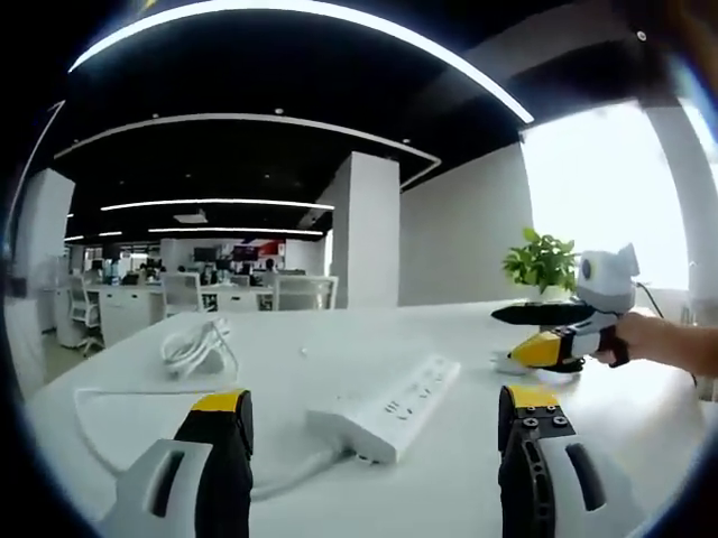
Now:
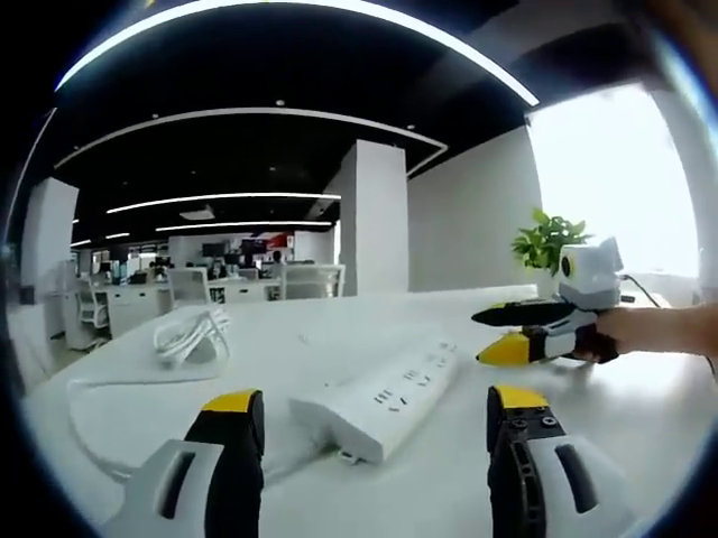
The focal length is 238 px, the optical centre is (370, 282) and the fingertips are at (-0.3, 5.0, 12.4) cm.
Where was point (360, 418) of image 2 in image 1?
[374, 425]
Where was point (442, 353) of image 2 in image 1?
[438, 368]
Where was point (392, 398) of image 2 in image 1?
[399, 408]
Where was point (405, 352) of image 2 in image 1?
[405, 366]
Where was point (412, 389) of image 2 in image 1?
[415, 400]
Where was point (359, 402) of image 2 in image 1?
[371, 411]
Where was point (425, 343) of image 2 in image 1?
[423, 358]
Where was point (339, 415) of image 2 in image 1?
[355, 422]
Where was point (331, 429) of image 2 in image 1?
[348, 436]
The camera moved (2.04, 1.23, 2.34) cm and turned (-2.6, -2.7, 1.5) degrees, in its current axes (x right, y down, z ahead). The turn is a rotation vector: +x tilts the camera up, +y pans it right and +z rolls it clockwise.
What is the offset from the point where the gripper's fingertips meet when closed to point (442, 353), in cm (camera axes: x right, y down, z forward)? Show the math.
In image 1: (438, 368)
Lens distortion: too large to triangulate
Depth ≈ 24.7 cm
Right of the camera ≈ 8.0 cm
Down from the camera ≈ 7.9 cm
From the fingertips = (right, down, depth) − fingertips = (8.0, 7.9, 24.7) − (-0.3, 5.0, 12.4) = (8.3, 2.9, 12.3) cm
Between the fingers? no
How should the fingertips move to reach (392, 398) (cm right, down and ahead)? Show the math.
In image 1: (399, 408)
Lens distortion: too large to triangulate
Depth ≈ 16.2 cm
Right of the camera ≈ 1.6 cm
Down from the camera ≈ 8.6 cm
From the fingertips = (right, down, depth) − fingertips = (1.6, 8.6, 16.2) − (-0.3, 5.0, 12.4) = (1.9, 3.6, 3.8) cm
Between the fingers? no
